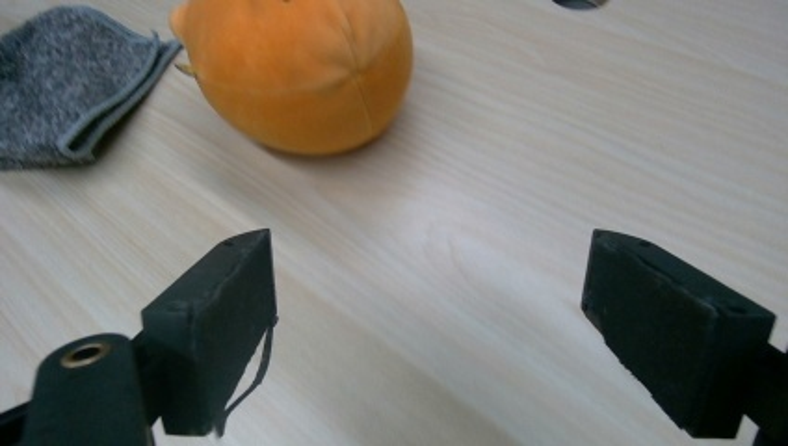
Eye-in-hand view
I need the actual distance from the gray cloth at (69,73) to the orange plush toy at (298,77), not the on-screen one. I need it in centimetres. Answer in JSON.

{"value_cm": 20.1}

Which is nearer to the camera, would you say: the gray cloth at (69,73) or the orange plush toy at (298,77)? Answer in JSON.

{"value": "orange plush toy"}

